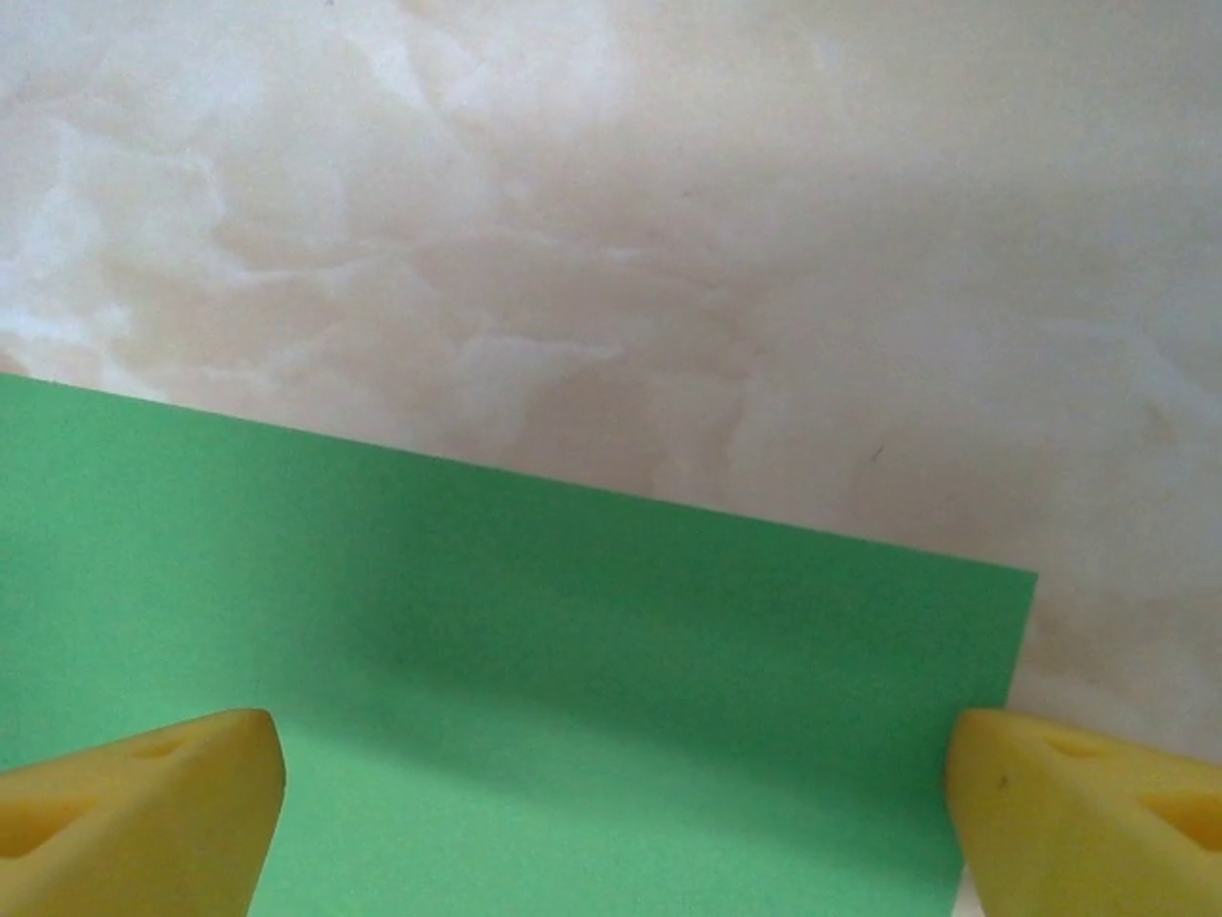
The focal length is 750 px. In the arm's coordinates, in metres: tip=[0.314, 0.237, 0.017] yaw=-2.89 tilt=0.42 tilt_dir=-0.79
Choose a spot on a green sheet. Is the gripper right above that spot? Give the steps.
Green sheet: pixel (554, 698)
Going straight down, the gripper lands at: (630, 721)
Error right in the image: about -0.011 m
Error up in the image: about 0.003 m
Image right, in the arm's axes = (cos(yaw), sin(yaw)) = (cos(-2.89), sin(-2.89)) = (-0.969, -0.249)
Image up, in the arm's axes = (-sin(yaw), cos(yaw)) = (0.249, -0.969)
Move = error right * image right + error up * image up = -0.011 * (-0.969, -0.249) + 0.003 * (0.249, -0.969) = (0.011, 0.000) m
Goal = tip + move = (0.314, 0.237) + (0.011, 0.000) = (0.325, 0.237) m
Length of the move = sqrt(0.011^2 + 0.000^2) = 0.011 m
Lined up (within 0.02 m)? 0.011 < 0.02, so yes
